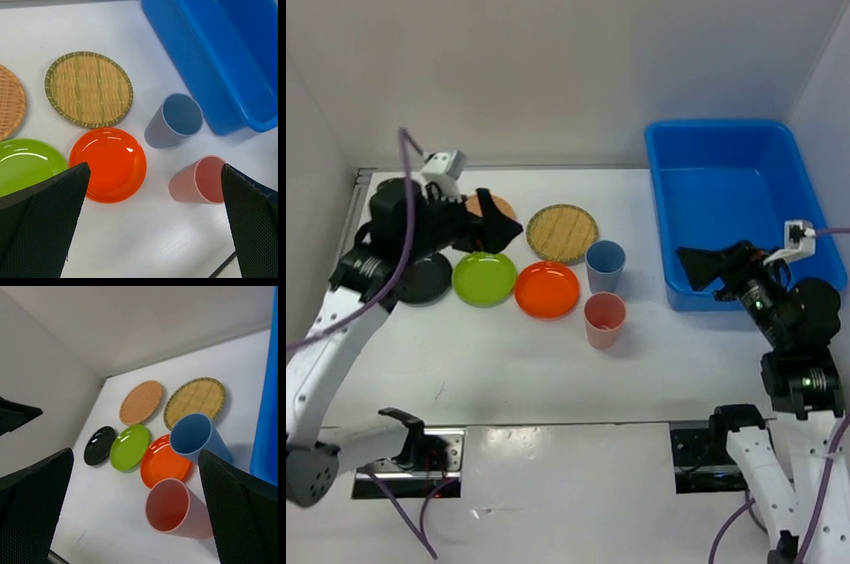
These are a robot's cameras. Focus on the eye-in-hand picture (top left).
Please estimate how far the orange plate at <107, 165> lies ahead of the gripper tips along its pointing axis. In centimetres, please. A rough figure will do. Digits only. 17
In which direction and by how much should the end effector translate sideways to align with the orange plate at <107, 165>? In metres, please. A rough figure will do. left by 0.10
